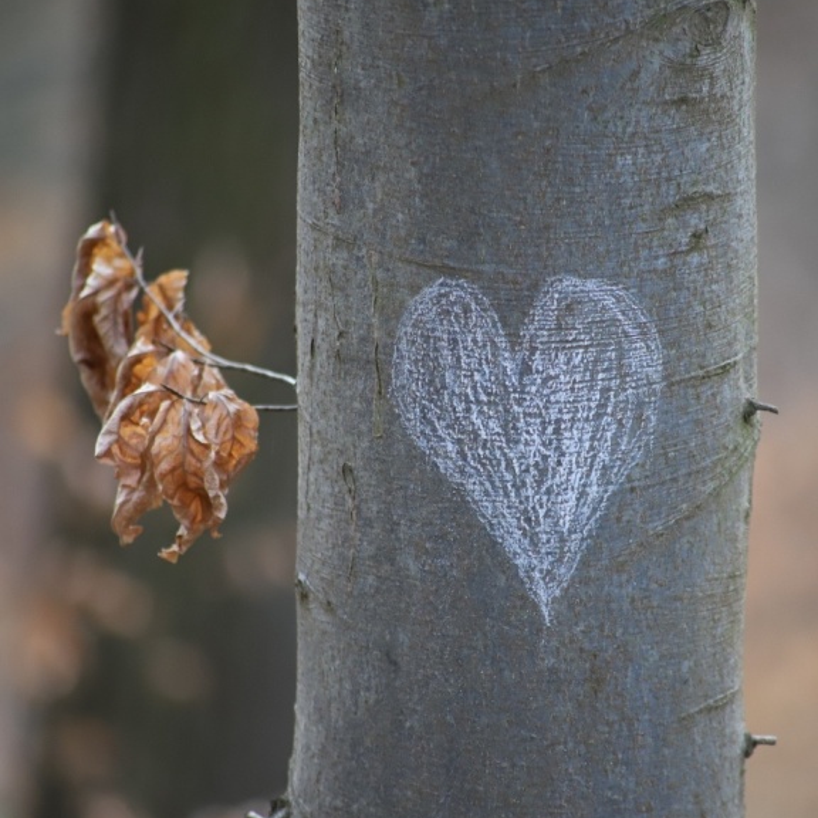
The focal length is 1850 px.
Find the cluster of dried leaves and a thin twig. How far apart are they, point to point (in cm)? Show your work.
Cluster of dried leaves: pixel (152, 391), depth ≈ 68.8 cm
Thin twig: pixel (186, 335), depth ≈ 76.0 cm
Offset in the image plane ≈ 2.4 cm
Depth offset = 76.0 - 68.8 = 7.2 cm
Total distance = √(offset in the image plane² + depth offset²) = √(2.4² + 7.2²) = 7.6 cm
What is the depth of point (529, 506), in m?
0.621
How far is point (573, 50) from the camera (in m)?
0.598
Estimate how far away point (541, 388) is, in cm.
61.4
